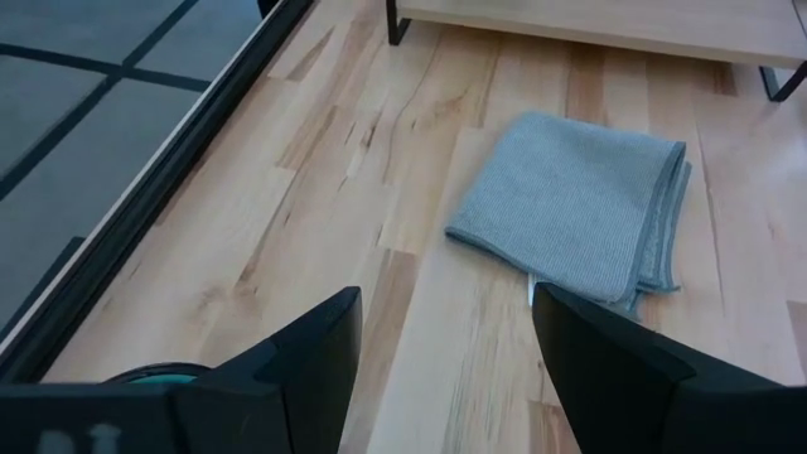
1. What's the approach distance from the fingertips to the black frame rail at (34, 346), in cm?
approximately 13cm
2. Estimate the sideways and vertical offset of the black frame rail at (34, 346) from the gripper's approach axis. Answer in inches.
10in to the left / 4in down
